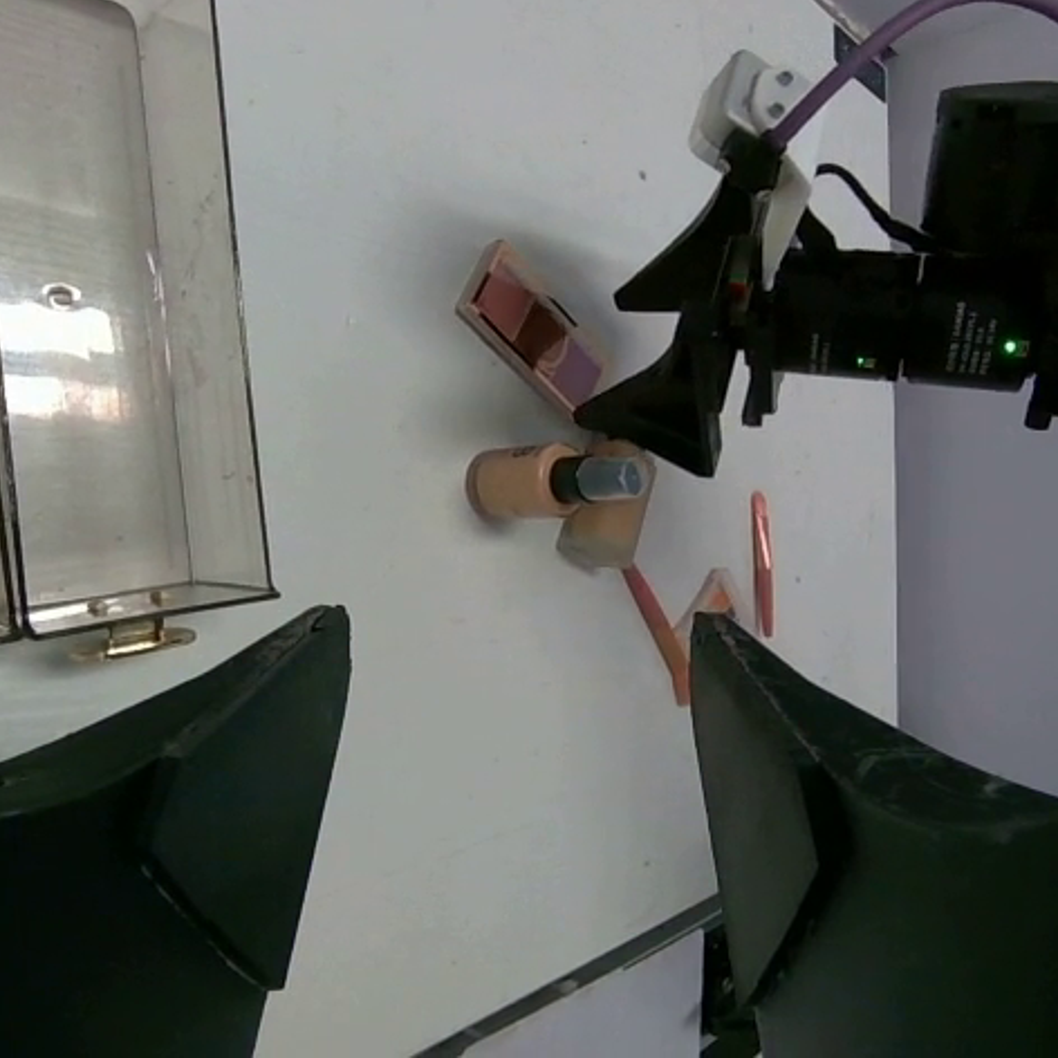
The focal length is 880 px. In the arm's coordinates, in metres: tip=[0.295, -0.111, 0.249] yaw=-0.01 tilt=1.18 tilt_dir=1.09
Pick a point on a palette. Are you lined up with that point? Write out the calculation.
Palette: pixel (507, 305)
Where the gripper would land, going straight down: (78, 611)
Offset right in the image ≈ 0.209 m
Offset up in the image ≈ 0.157 m
Image right, in the arm's axes = (cos(yaw), sin(yaw)) = (cos(-0.01), sin(-0.01)) = (1.000, -0.010)
Image up, in the arm's axes = (-sin(yaw), cos(yaw)) = (0.010, 1.000)
Move = offset right × image right + offset up × image up = 0.209 × (1.000, -0.010) + 0.157 × (0.010, 1.000) = (0.211, 0.155) m
New position = tip + move = (0.295, -0.111) + (0.211, 0.155) = (0.506, 0.044) m
Distance to move = √(0.211² + 0.155²) = 0.262 m
Lined up (within 0.02 m)? 0.262 ≥ 0.02, so no
